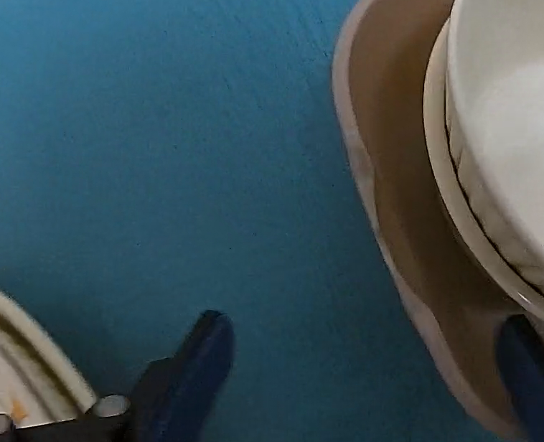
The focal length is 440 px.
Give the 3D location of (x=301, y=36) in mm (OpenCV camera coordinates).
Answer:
(9, -68, 154)

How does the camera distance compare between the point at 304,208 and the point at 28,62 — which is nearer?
the point at 304,208

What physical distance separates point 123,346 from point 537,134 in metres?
0.152

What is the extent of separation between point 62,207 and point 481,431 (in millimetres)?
166

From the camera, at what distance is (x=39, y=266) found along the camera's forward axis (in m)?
0.151

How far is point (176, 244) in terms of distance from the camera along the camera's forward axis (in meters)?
0.144

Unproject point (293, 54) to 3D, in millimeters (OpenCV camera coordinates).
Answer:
(6, -60, 153)

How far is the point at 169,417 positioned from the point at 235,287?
0.062 m

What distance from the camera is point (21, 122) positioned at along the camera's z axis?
16.6cm

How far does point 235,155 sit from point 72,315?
8.2cm

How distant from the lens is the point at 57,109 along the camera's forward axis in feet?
0.539

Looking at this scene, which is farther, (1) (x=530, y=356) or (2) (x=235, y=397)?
(2) (x=235, y=397)

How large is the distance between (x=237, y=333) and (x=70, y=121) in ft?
0.346

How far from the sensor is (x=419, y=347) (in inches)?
4.99

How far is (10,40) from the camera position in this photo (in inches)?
7.04

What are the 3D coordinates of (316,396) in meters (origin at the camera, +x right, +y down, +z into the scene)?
(0.012, 0.054, 0.128)

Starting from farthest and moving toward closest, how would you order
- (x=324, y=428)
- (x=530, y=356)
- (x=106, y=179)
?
(x=106, y=179), (x=324, y=428), (x=530, y=356)

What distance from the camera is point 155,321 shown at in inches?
5.52

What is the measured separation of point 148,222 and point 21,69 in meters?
0.106

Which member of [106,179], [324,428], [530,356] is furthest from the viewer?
[106,179]

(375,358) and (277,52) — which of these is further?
(277,52)

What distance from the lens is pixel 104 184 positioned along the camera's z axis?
15.3cm

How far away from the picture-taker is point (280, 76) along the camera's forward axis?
0.498 feet
